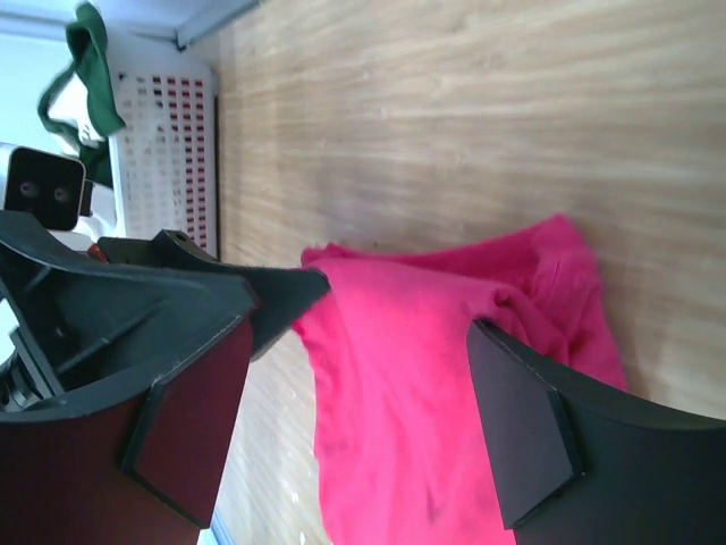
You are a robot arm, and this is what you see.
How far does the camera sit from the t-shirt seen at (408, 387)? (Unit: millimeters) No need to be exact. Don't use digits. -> One hundred ninety-one millimetres.
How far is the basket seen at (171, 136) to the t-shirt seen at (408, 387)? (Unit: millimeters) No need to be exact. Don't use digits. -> Three hundred fifty-one millimetres.
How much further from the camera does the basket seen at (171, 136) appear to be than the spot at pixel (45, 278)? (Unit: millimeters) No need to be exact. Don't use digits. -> Two hundred thirty-seven millimetres.
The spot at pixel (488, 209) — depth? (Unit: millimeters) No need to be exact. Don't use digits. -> One hundred eighty-nine millimetres.
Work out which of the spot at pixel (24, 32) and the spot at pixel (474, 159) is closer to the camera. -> The spot at pixel (474, 159).
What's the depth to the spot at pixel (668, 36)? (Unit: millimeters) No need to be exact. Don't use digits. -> One hundred twenty-seven millimetres.
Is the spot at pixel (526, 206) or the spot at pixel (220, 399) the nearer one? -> The spot at pixel (220, 399).
